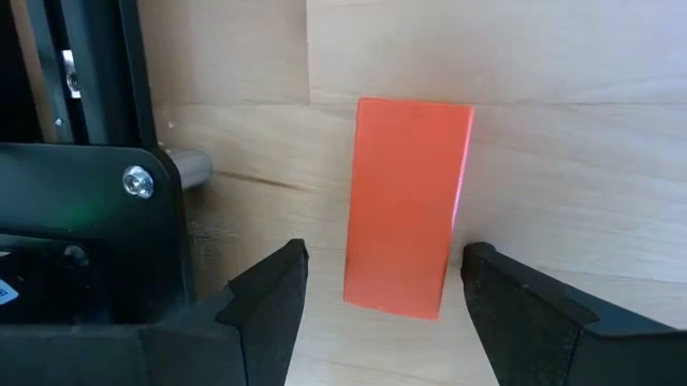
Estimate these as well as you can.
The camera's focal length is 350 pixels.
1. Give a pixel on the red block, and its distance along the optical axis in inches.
<408, 209>, 3.7 inches
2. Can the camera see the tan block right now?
No
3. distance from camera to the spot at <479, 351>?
4.3 inches
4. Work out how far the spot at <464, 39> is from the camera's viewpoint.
3.5 inches
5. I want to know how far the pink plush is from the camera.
Pink plush not visible
